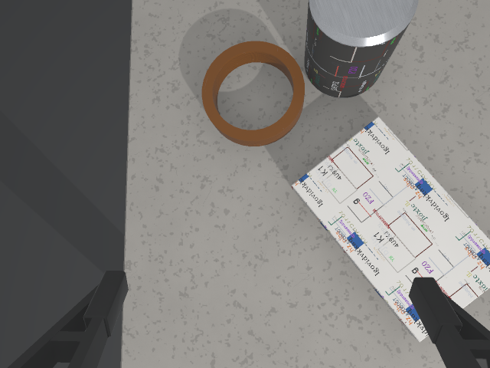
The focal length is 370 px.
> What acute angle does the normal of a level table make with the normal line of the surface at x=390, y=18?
0°.
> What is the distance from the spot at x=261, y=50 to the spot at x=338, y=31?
11 cm.
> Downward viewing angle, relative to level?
80°.
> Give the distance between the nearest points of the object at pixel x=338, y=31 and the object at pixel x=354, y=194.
3 cm.
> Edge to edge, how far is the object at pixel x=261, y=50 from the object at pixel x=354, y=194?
4 cm.
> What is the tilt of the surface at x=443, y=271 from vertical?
90°.
